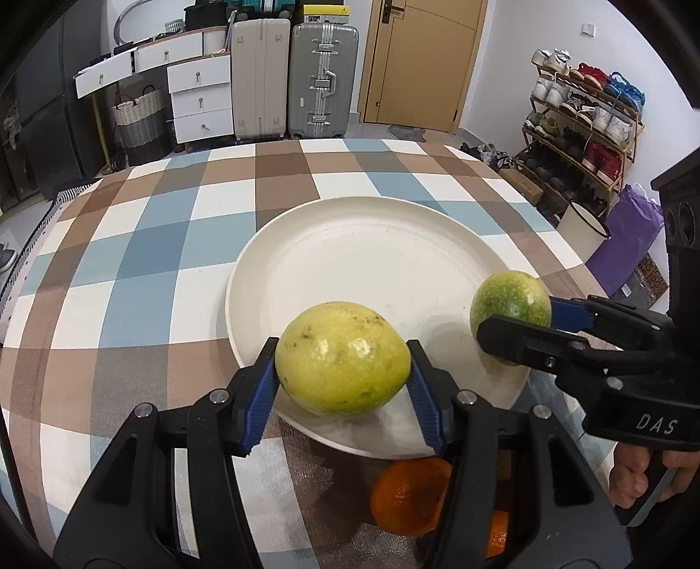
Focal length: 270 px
The white plate at 372,245 or the yellow fruit at 342,359: which one is farther away from the camera? Answer: the white plate
Determine the additional camera distance of the checked tabletop at 131,245 over the point at 302,395. Answer: 127 millimetres
The point at 484,79 and the orange at 409,499: which one is nearer to the camera? Answer: the orange at 409,499
Checking: how far is the orange at 409,499 from the checked tabletop at 131,245? Answer: 320 millimetres
Which sits closer to the camera, the point at 317,93 or the point at 512,265, in this frame? Answer: the point at 512,265
Determine whether the point at 472,121 is positioned at a distance of less than 1500 millimetres from the camera. Answer: no
